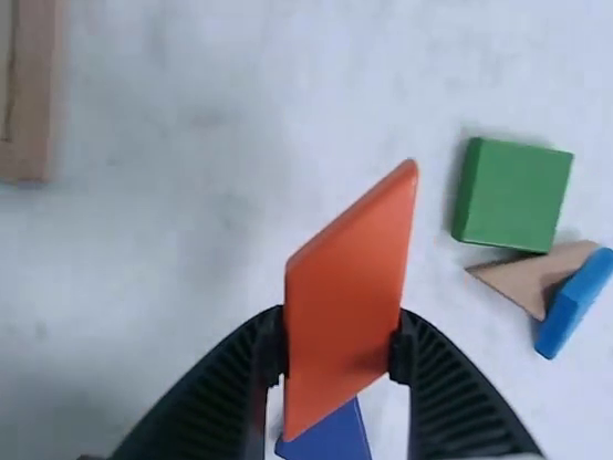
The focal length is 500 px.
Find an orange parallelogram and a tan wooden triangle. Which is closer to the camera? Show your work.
Orange parallelogram: at (345, 294), depth ≈ 12.0 cm
Tan wooden triangle: at (529, 275), depth ≈ 20.6 cm
Comparison: 12.0 < 20.6
Closer: orange parallelogram
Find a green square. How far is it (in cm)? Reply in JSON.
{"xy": [513, 194], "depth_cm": 19.5}
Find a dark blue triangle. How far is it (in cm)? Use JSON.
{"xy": [332, 443], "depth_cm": 21.9}
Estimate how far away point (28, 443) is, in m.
0.207
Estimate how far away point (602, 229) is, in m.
0.213
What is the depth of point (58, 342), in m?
0.200
